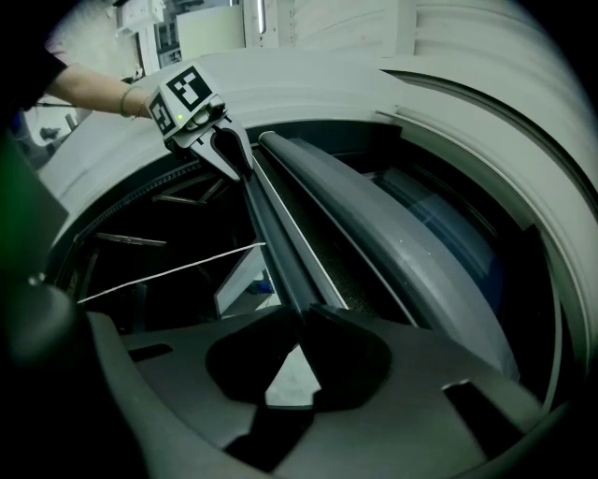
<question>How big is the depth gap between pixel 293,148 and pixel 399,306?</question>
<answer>12.6 centimeters</answer>
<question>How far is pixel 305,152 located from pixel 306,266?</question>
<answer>18.9 centimeters</answer>
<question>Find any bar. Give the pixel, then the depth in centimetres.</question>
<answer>279,244, 13.8 centimeters</answer>
